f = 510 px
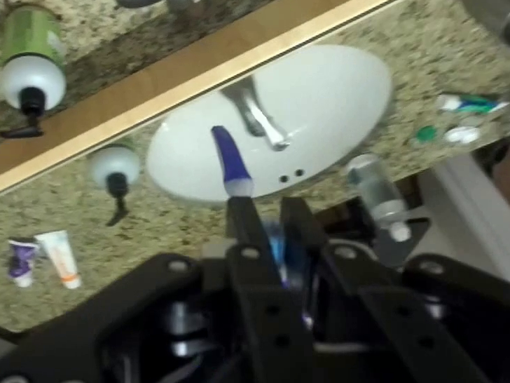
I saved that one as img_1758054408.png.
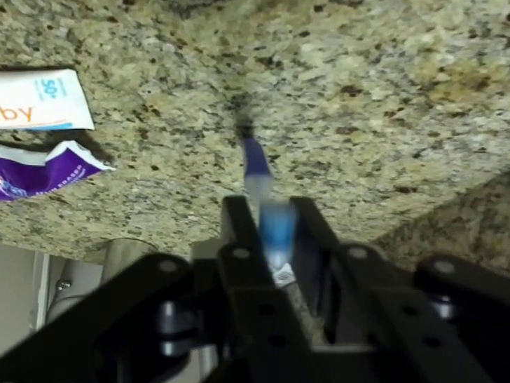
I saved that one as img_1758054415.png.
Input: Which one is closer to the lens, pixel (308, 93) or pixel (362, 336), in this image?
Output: pixel (362, 336)
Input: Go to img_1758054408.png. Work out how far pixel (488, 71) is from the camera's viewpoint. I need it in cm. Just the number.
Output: 85.7
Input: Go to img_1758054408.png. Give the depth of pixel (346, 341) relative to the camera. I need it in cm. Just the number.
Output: 11.6
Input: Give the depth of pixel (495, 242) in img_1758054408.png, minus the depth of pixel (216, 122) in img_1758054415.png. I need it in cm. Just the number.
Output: 179.9
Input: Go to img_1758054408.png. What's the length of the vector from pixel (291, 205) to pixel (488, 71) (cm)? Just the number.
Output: 79.7
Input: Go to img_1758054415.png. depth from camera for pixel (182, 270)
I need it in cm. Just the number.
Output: 11.9
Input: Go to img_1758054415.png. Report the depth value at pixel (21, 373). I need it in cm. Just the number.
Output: 8.3
